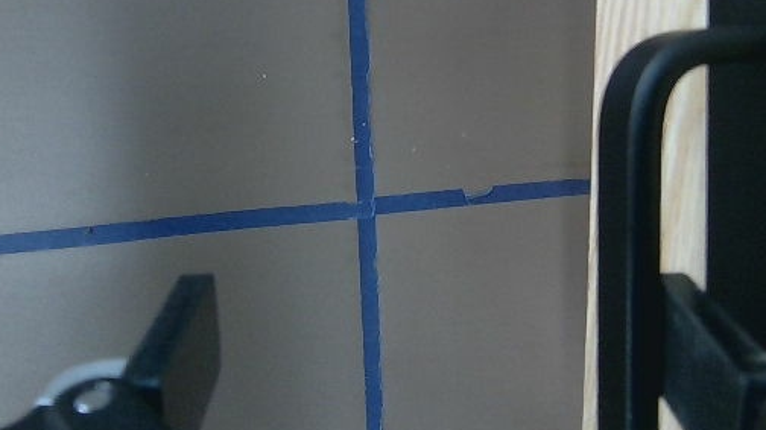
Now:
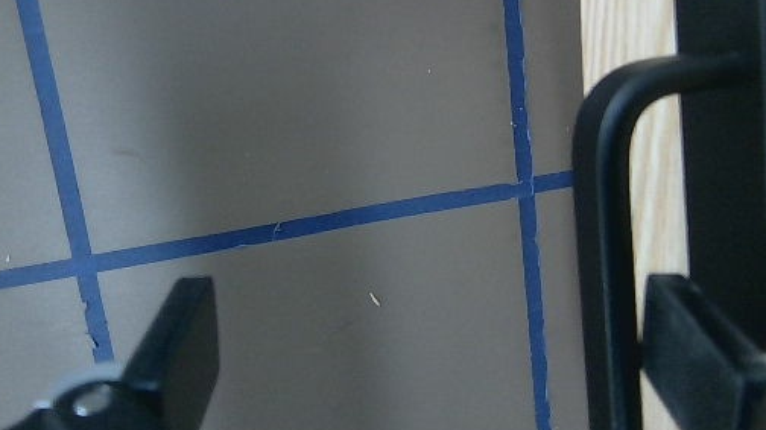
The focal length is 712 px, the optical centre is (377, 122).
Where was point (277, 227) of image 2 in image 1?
[88, 231]
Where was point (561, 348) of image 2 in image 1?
[399, 382]
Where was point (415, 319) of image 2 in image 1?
[239, 341]
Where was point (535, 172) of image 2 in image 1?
[377, 192]
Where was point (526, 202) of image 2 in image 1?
[366, 224]
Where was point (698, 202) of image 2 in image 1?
moved
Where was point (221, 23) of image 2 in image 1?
[36, 6]
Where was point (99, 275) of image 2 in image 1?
out of view
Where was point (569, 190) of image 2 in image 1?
[412, 214]
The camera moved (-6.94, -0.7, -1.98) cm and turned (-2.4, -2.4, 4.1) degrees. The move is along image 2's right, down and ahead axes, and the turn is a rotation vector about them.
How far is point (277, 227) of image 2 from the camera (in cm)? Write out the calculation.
Same point in image 1: (88, 231)
Lens distortion: small
With the camera's turn undone = (88, 231) rotated by (2.4, 2.4, -4.1) degrees = (131, 218)
Disparity in x = 131 - 277 = -146 px
Pixels from centre = 131 - 377 = -246 px
Depth = (focal length · move right - pixels from centre · move ahead) / disparity = (712 · (-6.94) - (-246) · (-1.98)) / (-146) = (-4941.28 - 487.08) / (-146) = -5428.36 / (-146) = 37.2 cm
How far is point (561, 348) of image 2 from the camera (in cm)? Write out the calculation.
Same point in image 1: (399, 382)
Lens distortion: small
With the camera's turn undone = (399, 382) rotated by (2.4, 2.4, -4.1) degrees = (446, 346)
Disparity in x = 446 - 561 = -115 px
Pixels from centre = 446 - 377 = 69 px
Depth = (focal length · move right - pixels from centre · move ahead) / disparity = (712 · (-6.94) - 69 · (-1.98)) / (-115) = (-4941.28 - (-136.62)) / (-115) = -4804.66 / (-115) = 41.8 cm
